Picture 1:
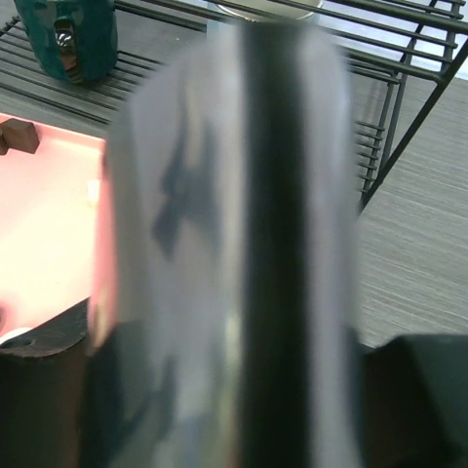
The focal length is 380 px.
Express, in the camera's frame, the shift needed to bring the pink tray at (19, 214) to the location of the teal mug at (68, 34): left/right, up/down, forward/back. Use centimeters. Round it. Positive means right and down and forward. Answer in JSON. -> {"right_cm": 4, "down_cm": -15, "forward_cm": 0}
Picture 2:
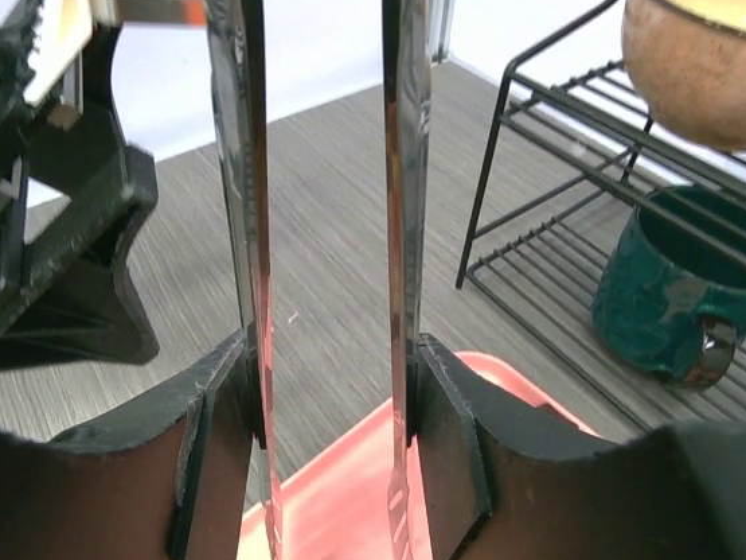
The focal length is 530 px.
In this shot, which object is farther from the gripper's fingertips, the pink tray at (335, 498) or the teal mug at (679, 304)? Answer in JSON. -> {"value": "teal mug"}
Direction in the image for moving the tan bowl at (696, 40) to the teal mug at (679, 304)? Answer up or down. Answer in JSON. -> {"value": "down"}
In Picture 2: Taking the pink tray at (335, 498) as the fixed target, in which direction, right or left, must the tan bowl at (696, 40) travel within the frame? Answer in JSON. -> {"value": "left"}
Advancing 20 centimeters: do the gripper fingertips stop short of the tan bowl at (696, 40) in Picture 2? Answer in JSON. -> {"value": false}
